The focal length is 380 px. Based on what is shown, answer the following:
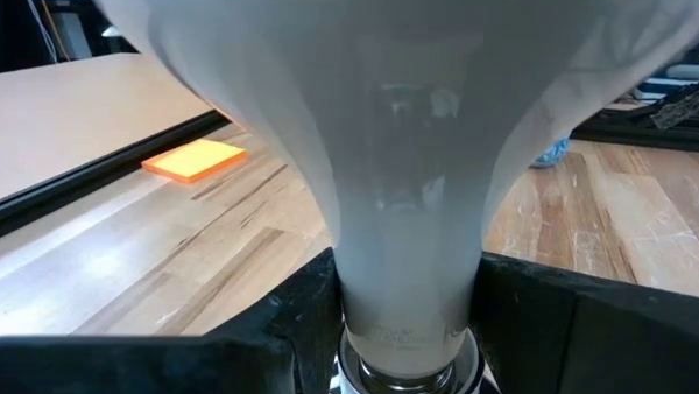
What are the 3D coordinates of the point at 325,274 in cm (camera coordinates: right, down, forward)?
(-0.5, 1.7, 8.3)

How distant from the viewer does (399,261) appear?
0.239 ft

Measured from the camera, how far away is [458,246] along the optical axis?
7.3 cm

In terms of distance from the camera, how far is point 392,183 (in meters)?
0.061

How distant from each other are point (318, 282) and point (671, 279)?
0.848 ft

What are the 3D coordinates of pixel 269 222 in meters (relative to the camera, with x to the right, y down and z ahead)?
(-0.063, 0.020, 0.298)

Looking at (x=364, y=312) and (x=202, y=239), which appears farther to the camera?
(x=202, y=239)

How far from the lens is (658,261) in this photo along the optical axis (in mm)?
243

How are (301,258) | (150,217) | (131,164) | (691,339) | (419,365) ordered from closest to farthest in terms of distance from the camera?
(691,339)
(419,365)
(301,258)
(150,217)
(131,164)

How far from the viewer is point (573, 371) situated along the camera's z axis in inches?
2.41

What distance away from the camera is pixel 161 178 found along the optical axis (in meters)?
0.370

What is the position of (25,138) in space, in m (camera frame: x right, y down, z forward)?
(-0.415, -0.075, 0.486)

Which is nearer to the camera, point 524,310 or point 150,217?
point 524,310

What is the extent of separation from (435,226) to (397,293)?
19mm

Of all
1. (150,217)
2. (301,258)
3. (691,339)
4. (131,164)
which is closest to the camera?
(691,339)

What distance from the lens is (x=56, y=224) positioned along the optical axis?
0.994ft

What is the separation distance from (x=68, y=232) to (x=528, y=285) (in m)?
0.335

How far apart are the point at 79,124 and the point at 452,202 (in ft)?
2.035

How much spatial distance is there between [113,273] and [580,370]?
272 millimetres

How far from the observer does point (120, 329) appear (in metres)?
0.208

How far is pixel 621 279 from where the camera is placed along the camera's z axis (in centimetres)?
23.0

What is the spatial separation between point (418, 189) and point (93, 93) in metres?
0.804
